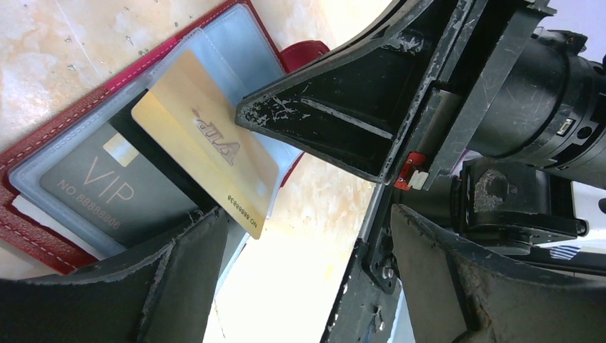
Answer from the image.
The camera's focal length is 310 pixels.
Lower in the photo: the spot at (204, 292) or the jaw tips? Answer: The spot at (204, 292)
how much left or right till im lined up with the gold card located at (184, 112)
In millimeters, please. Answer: Left by 53 mm
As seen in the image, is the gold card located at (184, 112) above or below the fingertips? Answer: Above
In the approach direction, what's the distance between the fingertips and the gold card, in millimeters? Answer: 22 mm
